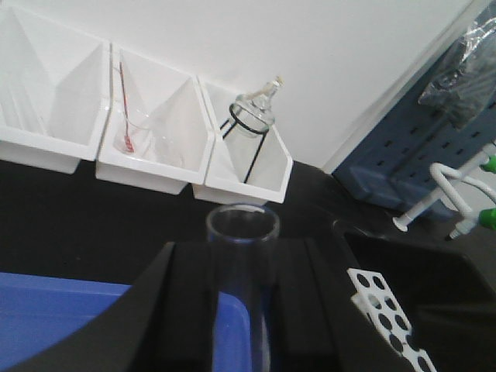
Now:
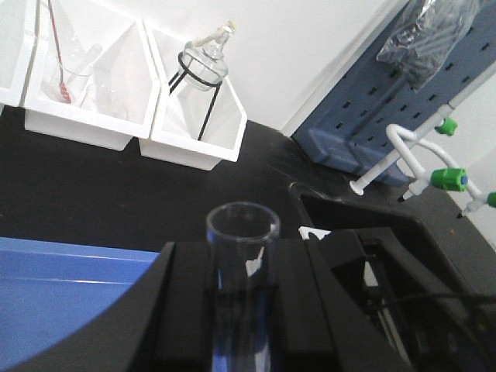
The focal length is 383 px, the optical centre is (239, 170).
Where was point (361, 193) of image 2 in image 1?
[405, 229]
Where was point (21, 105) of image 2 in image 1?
[96, 159]
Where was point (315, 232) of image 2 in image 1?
[363, 273]
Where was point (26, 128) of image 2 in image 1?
[97, 177]
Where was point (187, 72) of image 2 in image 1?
[237, 122]
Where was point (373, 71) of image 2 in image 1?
[414, 112]
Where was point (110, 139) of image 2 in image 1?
[168, 185]
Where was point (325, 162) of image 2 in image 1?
[367, 199]
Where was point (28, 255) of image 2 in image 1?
[105, 297]
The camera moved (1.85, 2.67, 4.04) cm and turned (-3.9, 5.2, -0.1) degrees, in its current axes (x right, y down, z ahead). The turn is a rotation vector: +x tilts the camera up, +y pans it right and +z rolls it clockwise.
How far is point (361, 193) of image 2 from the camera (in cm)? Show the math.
Same point in image 1: (405, 229)
Lens distortion: small
Corrected for the turn = (405, 229) rotated by (3.9, -5.2, 0.1) degrees = (364, 201)
Shift in y = 201 - 193 = 8 px, too small to triangulate
Depth by eye ≈ 96.7 cm
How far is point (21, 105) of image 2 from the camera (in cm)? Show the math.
Same point in image 1: (96, 159)
Lens distortion: small
Corrected for the turn = (96, 159) rotated by (3.9, -5.2, 0.1) degrees = (54, 132)
Shift in x = 54 - 21 = 33 px
Pixels from centre = 54 - 239 = -185 px
Depth = (focal length × move right - pixels from centre × move ahead) / shift = (383 × 1.85 - (-185) × 4.04) / 33 = (708.55 - (-747.4)) / 33 = 1455.95 / 33 = 44.1 cm
